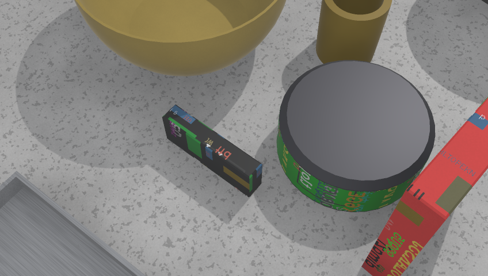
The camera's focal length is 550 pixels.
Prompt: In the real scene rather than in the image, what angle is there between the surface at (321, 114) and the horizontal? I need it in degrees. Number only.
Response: 0

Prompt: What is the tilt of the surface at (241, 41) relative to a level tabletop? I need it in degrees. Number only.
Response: 83

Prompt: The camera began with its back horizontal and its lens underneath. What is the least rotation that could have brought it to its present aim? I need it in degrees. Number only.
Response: 31

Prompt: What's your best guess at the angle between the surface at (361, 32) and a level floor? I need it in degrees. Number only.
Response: 89

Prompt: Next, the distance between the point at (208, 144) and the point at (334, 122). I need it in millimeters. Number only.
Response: 69

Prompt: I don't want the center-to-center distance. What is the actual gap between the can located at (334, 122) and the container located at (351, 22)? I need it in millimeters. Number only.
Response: 14

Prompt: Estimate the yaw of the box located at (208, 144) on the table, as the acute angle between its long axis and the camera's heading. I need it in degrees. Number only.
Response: 51

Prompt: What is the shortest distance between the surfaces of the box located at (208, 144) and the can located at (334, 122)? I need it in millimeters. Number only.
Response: 14

